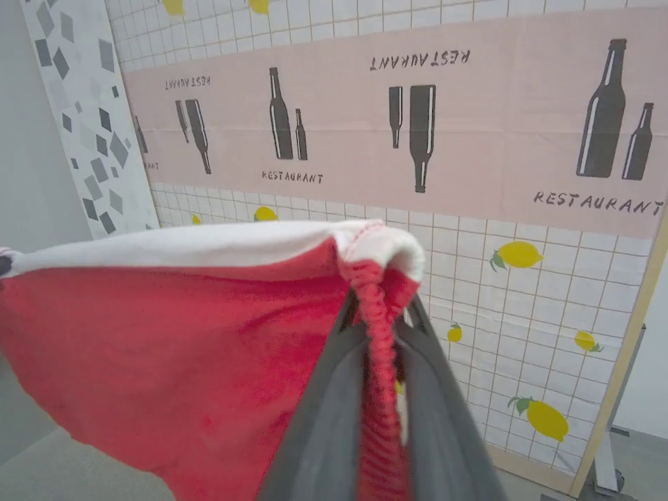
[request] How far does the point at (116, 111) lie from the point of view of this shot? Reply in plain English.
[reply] The point at (116, 111) has a depth from the camera of 1055 millimeters.
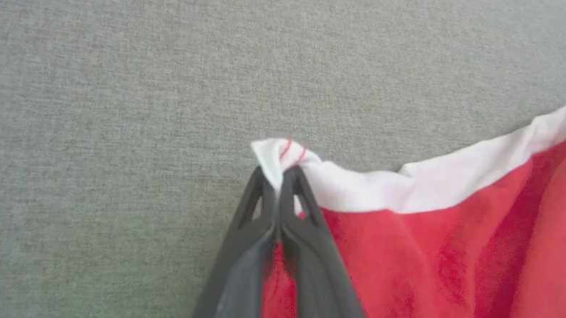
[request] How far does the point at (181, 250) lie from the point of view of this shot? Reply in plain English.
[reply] The point at (181, 250) has a depth from the camera of 131 millimeters.
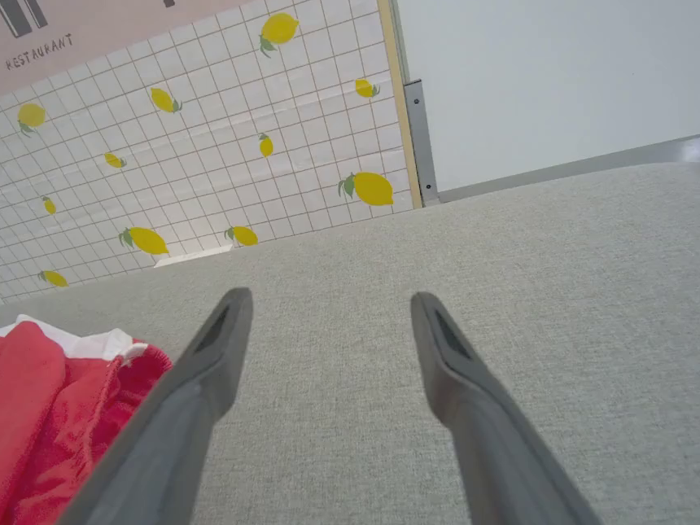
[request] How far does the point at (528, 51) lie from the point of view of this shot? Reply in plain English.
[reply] The point at (528, 51) has a depth from the camera of 919 millimeters.
